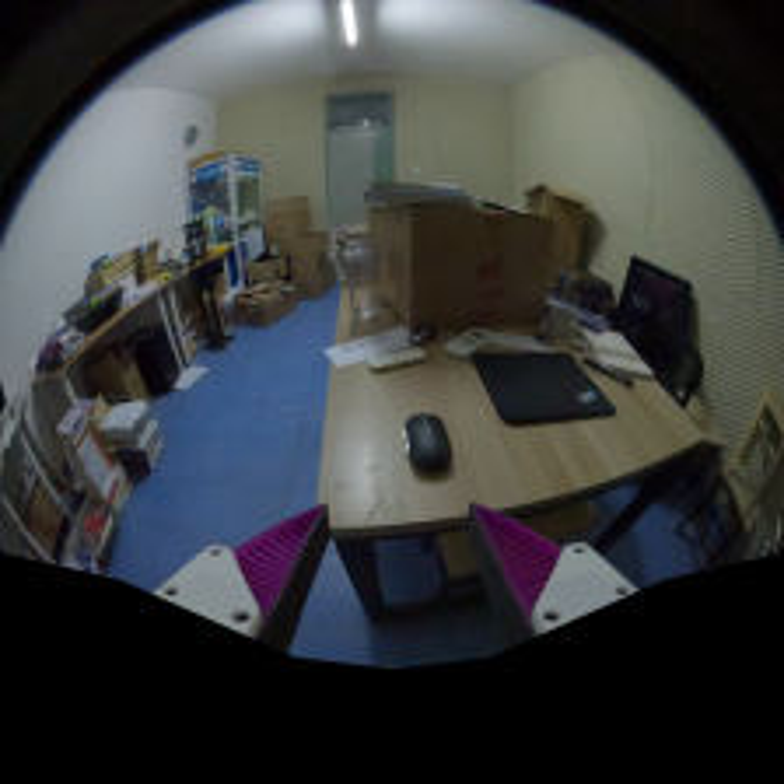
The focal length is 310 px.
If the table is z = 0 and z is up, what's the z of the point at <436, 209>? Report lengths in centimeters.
About 28.8 cm
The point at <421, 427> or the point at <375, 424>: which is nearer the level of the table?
The point at <375, 424>
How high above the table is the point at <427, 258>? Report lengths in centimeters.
About 17.4 cm
